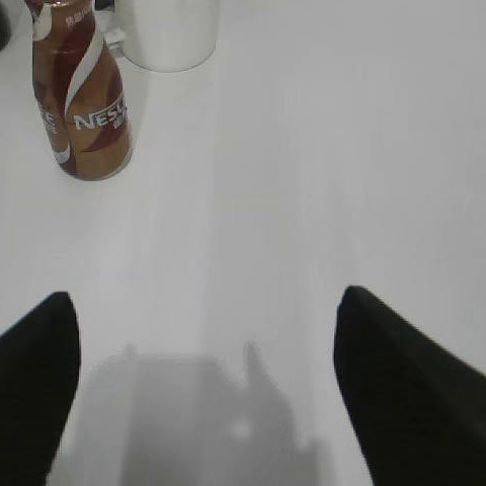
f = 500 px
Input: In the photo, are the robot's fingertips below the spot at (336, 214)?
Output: yes
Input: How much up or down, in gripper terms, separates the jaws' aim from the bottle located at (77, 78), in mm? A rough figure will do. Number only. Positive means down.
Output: -30
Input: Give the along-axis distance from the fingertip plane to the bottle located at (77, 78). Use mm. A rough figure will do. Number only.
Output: 203
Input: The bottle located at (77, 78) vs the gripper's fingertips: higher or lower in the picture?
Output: higher
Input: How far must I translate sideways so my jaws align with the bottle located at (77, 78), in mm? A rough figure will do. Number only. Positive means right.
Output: -74
